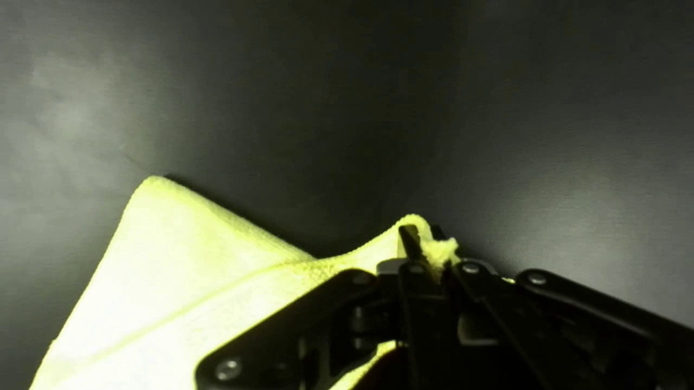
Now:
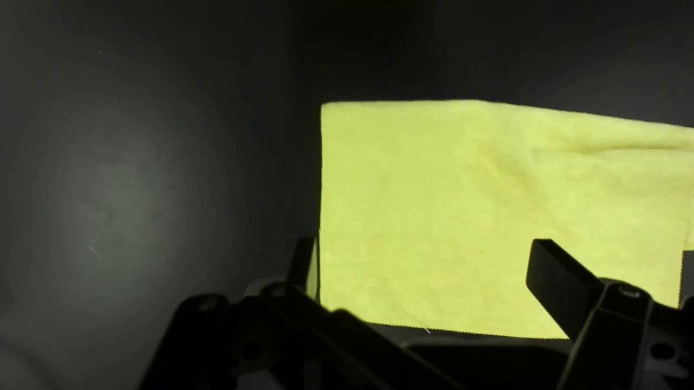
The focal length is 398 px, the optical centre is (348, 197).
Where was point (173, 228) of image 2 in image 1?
out of view
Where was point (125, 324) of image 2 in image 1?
out of view
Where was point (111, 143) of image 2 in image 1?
out of view
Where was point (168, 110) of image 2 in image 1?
out of view
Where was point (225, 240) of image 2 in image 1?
out of view
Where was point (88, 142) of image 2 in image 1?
out of view
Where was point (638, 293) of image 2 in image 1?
on the gripper
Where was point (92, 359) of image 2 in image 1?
out of view
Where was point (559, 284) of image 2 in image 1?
on the gripper
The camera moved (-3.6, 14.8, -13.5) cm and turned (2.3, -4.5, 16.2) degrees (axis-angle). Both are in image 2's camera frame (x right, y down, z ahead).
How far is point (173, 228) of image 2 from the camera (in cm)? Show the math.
In image 1: out of view, so can't triangulate
Depth by eye ≈ 36.8 cm
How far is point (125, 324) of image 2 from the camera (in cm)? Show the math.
In image 1: out of view, so can't triangulate
Depth by eye ≈ 38.0 cm
